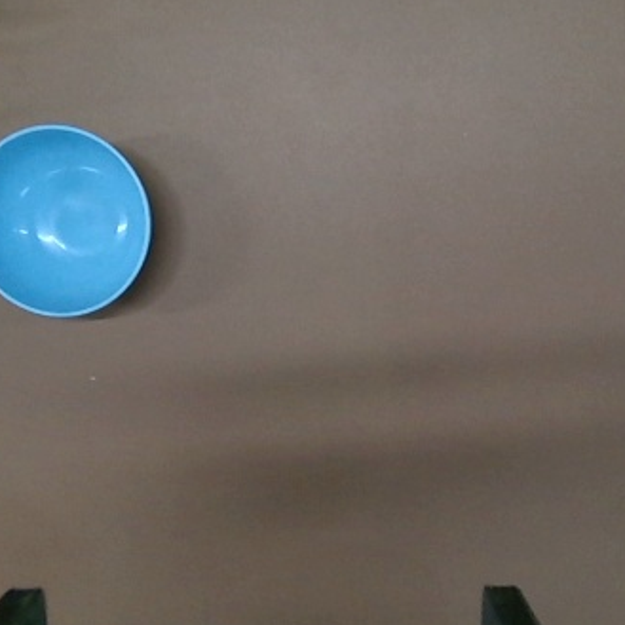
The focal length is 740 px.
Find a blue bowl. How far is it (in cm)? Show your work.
Position in the image: (56, 202)
Endpoints: (57, 126), (57, 316)
Size in the image = 316 − 126 = 190 px
Actual size ≈ 13.6 cm
Distance from the camera = focal length × actual size / size in the image = 740 × 13.6 / 190 = 53.0 cm
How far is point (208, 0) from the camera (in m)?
0.537
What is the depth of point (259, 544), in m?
0.594
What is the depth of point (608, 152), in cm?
53.7
